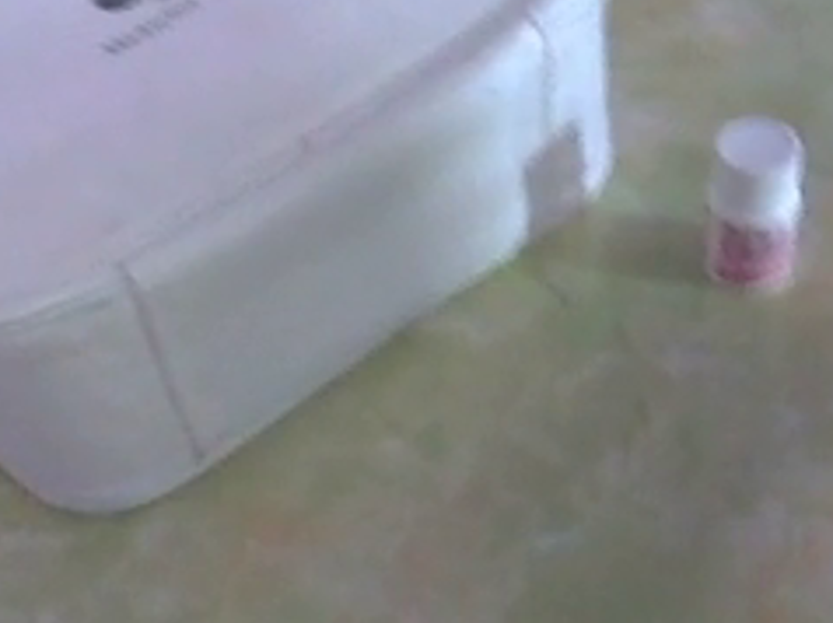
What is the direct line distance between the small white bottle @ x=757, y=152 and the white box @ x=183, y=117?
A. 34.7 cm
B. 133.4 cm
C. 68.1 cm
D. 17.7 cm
D

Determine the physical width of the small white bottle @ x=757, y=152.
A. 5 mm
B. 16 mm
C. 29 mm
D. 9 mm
C

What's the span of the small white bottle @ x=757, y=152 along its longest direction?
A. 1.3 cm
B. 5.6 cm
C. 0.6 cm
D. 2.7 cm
B

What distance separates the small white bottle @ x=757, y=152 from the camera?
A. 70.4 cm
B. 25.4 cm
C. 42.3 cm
C

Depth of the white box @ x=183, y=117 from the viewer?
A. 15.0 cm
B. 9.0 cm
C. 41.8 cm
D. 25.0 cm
C

